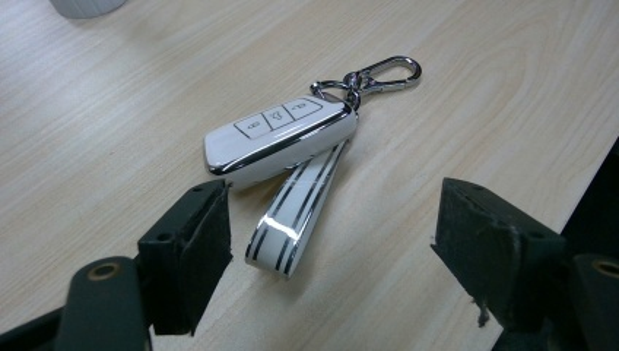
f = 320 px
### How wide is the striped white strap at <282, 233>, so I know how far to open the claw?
approx. 17 mm

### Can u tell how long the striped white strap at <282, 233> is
approx. 49 mm

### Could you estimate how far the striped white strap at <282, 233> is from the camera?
approx. 114 mm

